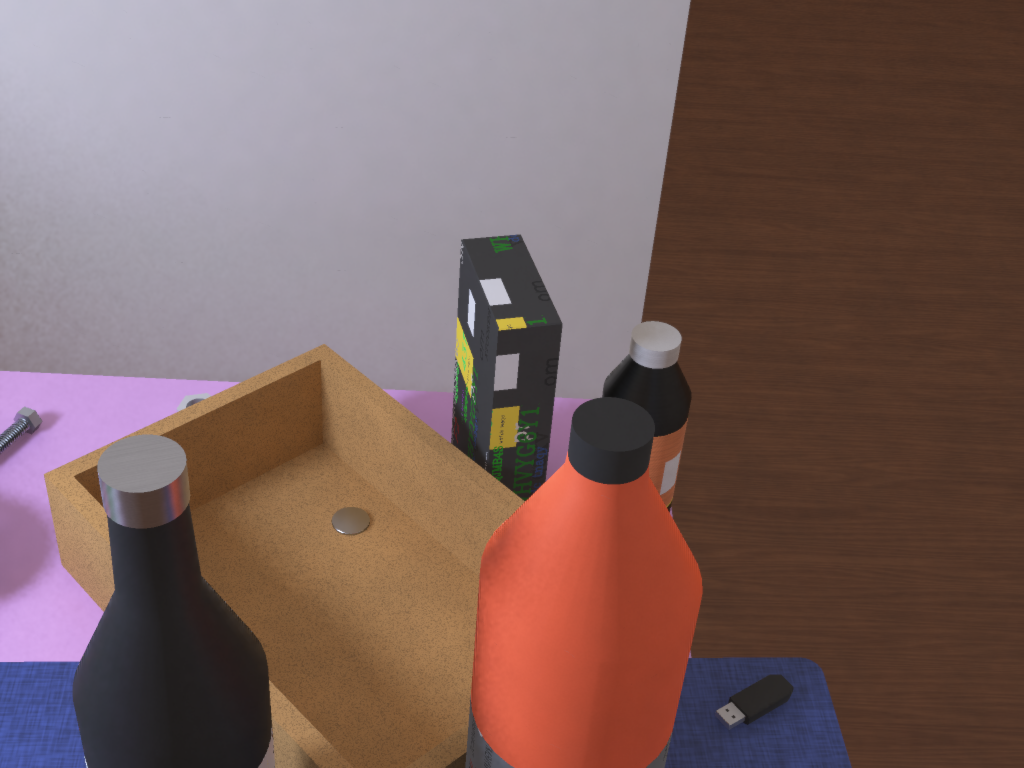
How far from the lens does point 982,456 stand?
214.4cm

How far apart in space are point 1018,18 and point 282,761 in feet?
10.810

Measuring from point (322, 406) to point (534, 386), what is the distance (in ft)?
0.588

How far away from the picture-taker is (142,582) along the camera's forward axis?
1.631 ft

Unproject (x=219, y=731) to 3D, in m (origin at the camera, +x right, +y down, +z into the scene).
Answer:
(-0.112, 0.133, 0.531)

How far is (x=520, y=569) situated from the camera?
1.711ft

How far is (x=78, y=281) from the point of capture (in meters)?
1.161

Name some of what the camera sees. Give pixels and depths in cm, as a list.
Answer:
- plug (755, 701): 78.7 cm
- bottle (585, 611): 51.0 cm

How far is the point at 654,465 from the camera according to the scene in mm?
861

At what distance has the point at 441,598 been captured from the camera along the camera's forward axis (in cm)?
83.9

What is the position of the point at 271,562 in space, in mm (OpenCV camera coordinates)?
(-148, 110, 853)

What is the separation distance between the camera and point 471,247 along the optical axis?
32.94 inches

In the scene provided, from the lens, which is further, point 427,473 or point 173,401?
point 173,401

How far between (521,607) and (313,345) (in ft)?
2.347

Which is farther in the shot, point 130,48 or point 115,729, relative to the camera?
point 130,48

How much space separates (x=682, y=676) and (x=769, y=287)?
197.0cm

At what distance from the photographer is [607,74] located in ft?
3.426

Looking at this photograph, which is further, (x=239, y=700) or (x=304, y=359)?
(x=304, y=359)
